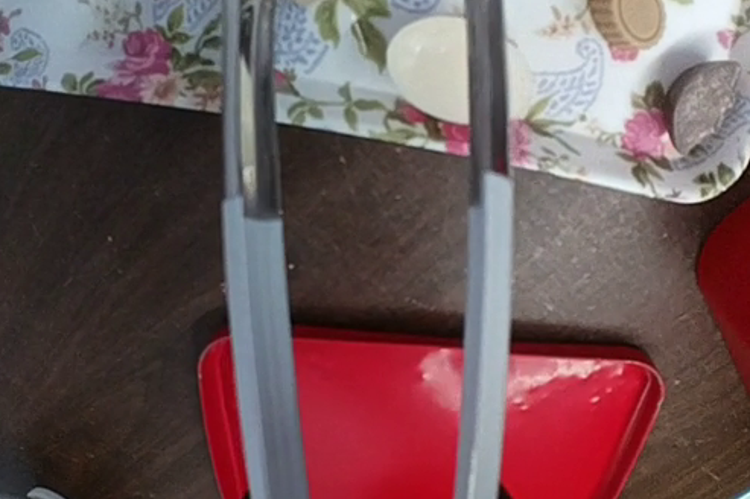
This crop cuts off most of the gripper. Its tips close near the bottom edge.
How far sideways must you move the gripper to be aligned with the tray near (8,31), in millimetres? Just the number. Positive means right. -136
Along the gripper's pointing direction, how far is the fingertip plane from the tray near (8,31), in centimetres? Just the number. 10.0
